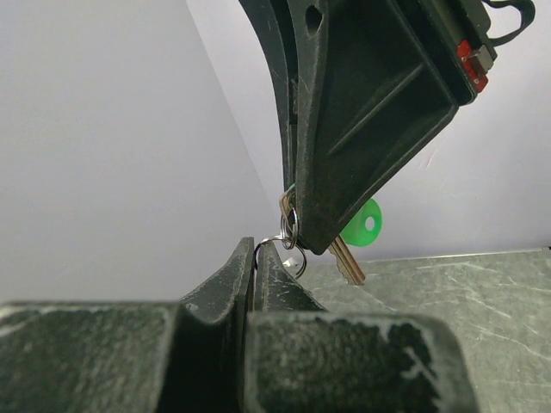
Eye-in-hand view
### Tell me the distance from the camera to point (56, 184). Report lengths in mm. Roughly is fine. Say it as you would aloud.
Five hundred eighty-nine millimetres

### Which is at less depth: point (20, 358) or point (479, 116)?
Point (20, 358)

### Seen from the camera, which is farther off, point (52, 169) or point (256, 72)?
Point (256, 72)

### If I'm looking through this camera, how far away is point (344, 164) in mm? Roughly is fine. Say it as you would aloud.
One hundred twenty-six millimetres

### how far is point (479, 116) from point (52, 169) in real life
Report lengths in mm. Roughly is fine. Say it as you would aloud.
Seven hundred eighty-three millimetres

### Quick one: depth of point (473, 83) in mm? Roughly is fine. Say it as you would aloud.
One hundred twenty-four millimetres

